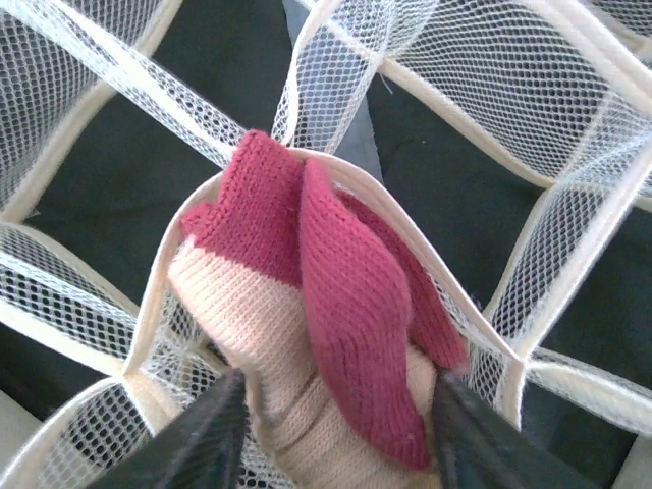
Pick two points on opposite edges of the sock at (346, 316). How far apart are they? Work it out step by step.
True size ≈ 2.1 cm
Opposite edges: (307, 321), (410, 309)
Size in the image = sqrt((410 - 307)^2 + (321 - 309)^2) = 104 px
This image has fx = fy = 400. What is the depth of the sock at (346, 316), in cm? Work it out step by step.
Distance from the camera = focal length * true size / size in the image = 400 * 2.1 / 104 = 8.1 cm
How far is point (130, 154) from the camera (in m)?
0.181
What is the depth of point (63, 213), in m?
0.177
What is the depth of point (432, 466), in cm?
9.0
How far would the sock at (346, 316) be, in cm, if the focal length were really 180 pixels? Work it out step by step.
Distance from the camera = focal length * true size / size in the image = 180 * 2.1 / 104 = 3.6 cm
